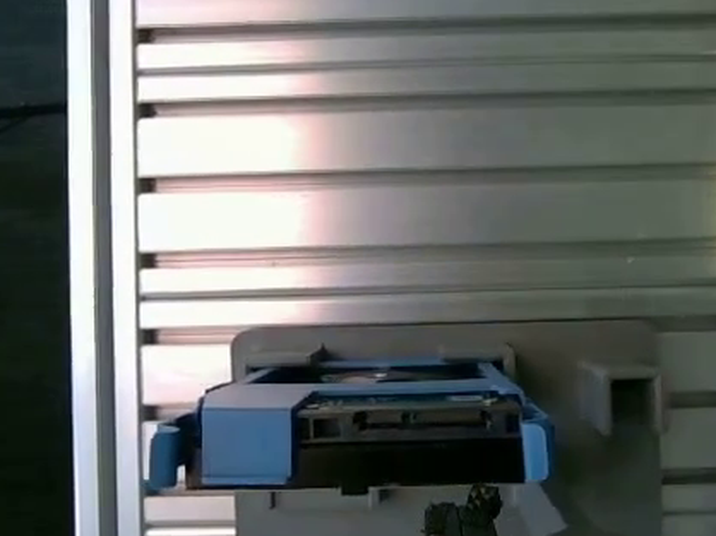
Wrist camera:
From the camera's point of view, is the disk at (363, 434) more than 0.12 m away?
yes
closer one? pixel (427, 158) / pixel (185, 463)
Pixel (185, 463) is closest.
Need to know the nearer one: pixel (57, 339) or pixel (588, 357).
Pixel (588, 357) is closer to the camera.
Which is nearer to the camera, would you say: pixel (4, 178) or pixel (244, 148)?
Pixel (244, 148).
